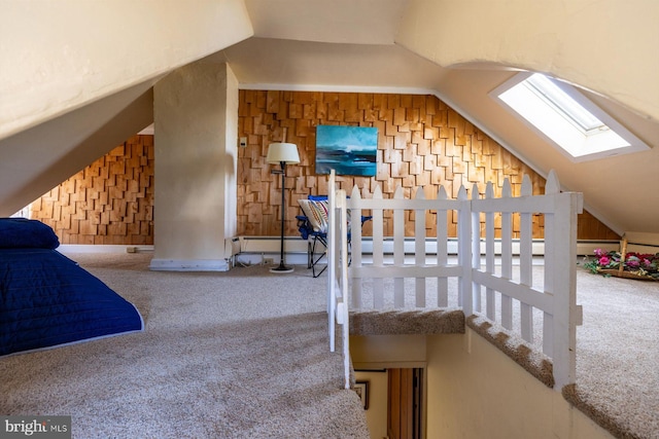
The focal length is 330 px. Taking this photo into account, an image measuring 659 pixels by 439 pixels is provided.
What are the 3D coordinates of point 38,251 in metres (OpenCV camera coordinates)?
(-1.52, 0.17, 1.71)

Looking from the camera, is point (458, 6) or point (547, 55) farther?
point (458, 6)

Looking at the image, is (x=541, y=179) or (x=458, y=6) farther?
(x=541, y=179)

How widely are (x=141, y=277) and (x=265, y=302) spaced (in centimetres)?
170

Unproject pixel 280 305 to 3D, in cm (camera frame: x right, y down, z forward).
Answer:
(-34, 60, 226)

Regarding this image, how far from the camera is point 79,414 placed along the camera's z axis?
1.03m

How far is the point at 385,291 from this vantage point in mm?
2855

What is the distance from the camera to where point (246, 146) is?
4324mm

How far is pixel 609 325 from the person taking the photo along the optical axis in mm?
1895

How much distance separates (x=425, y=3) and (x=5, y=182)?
3.91 metres

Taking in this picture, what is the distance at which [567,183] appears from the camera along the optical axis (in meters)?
4.20

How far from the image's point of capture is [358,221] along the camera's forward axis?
1.99 m

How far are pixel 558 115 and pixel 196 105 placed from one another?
13.4 feet

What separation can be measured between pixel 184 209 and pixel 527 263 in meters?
3.45

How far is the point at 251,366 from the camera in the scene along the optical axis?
135cm

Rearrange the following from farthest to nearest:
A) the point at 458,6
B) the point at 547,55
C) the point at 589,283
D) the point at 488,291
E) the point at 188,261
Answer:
1. the point at 188,261
2. the point at 589,283
3. the point at 488,291
4. the point at 458,6
5. the point at 547,55

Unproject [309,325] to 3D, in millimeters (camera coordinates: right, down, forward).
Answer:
(-113, 596, 1839)

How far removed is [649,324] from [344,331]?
1961mm

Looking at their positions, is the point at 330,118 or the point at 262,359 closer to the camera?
the point at 262,359

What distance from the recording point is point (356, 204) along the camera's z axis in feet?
6.45

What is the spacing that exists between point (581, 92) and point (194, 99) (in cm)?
385

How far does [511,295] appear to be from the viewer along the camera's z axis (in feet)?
5.28

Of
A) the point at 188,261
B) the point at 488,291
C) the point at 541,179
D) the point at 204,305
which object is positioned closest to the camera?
the point at 488,291
